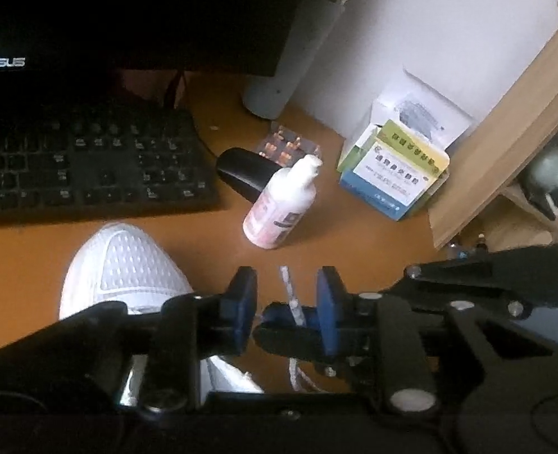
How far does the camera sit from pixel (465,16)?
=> 50.8cm
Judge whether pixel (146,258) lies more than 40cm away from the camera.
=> nope
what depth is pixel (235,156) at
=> 46.2cm
